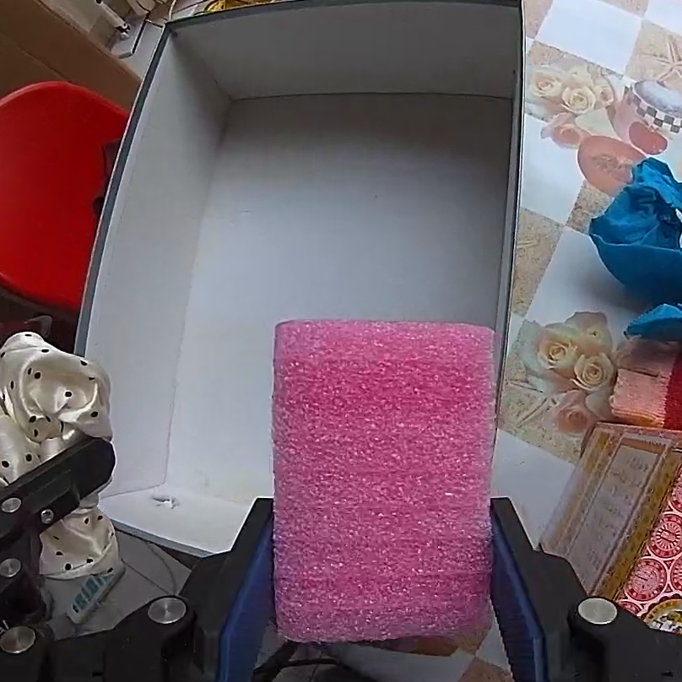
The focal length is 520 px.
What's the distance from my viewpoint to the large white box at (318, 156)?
Roughly 31.5 cm from the viewpoint.
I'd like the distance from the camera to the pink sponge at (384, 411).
About 10.4 cm from the camera.
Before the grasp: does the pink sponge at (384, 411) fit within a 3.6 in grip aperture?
Yes
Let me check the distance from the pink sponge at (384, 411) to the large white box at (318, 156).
Around 26.2 cm, point to point.
